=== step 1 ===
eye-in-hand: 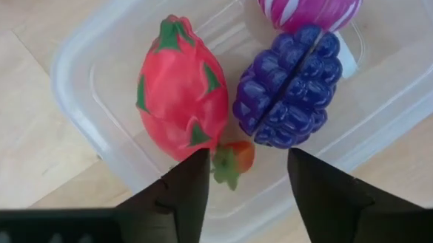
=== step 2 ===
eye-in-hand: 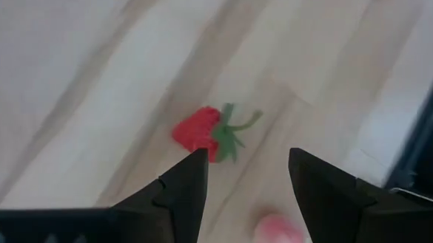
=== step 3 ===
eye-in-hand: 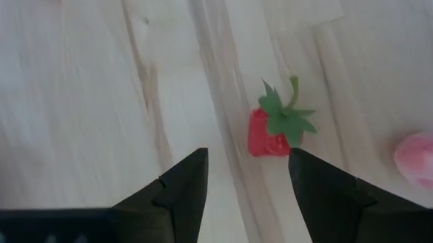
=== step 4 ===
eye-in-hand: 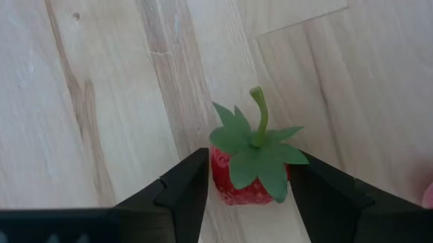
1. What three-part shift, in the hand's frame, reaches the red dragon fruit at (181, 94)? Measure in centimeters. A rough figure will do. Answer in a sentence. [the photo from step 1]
Move the gripper 3 cm to the left, 3 cm up and 1 cm forward.
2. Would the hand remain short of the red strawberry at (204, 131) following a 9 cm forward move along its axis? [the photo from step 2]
no
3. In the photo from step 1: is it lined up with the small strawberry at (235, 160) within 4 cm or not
yes
